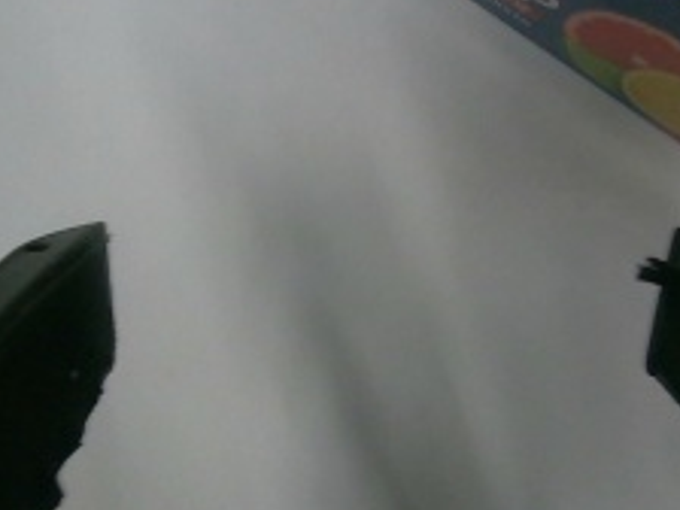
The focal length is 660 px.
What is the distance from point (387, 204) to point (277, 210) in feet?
0.088

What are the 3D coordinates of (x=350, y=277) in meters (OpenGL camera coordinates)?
(0.002, -0.005, -0.162)

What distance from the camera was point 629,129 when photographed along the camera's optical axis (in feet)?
0.542

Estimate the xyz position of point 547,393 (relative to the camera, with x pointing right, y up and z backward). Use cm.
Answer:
(5.2, -3.4, -16.8)

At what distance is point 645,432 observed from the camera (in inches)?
6.71

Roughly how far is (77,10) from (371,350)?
0.109 metres

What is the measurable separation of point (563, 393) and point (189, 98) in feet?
0.385

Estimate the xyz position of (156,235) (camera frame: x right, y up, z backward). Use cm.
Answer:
(-4.5, 0.5, -15.8)

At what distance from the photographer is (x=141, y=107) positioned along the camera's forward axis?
0.156 meters

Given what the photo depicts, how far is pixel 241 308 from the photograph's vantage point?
0.528 feet

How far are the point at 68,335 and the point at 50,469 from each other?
1.5cm

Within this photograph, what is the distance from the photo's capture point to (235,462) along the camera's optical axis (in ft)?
0.537

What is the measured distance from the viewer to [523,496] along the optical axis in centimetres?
16.9

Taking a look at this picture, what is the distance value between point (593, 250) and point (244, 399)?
0.094 meters

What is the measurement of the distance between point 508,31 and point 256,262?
8.4 centimetres

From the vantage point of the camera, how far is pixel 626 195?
0.166m

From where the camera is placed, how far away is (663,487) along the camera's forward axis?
0.564 ft

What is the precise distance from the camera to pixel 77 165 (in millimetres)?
156
